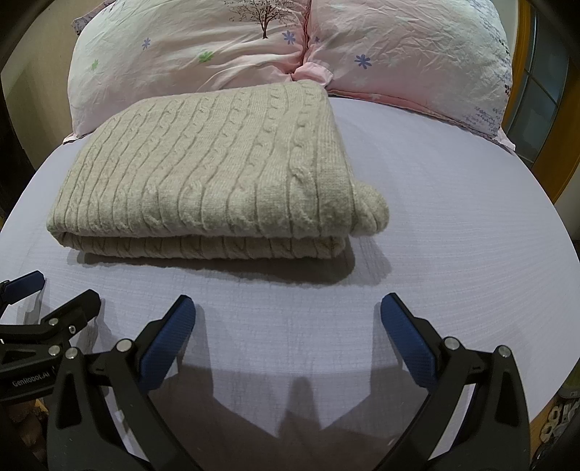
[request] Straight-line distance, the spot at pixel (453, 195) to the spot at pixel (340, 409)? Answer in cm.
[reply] 21.5 centimetres
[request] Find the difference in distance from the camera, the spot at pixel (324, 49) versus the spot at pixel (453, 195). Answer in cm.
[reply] 6.5 centimetres
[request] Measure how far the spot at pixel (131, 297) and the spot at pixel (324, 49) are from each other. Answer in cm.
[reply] 39.0 centimetres
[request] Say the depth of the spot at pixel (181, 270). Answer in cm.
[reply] 14.3 centimetres
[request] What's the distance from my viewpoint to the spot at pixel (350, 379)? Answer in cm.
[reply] 10.5 centimetres
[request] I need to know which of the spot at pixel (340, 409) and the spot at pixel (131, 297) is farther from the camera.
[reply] the spot at pixel (131, 297)
